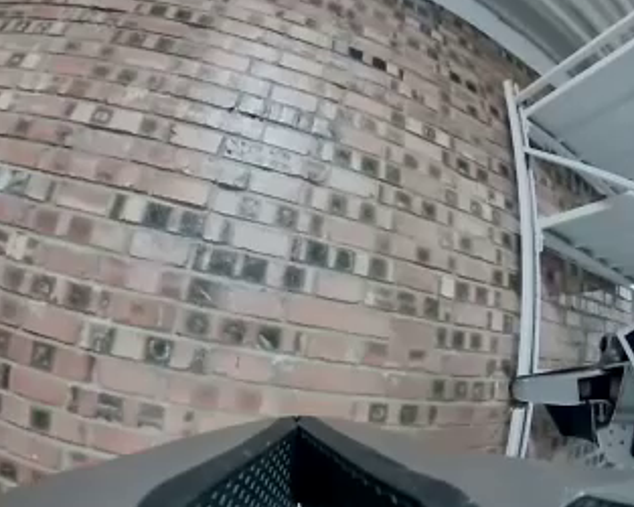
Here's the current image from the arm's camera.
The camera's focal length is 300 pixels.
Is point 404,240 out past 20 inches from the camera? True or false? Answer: True.
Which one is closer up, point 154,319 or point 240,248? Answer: point 154,319
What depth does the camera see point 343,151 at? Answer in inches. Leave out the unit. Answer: 27.9
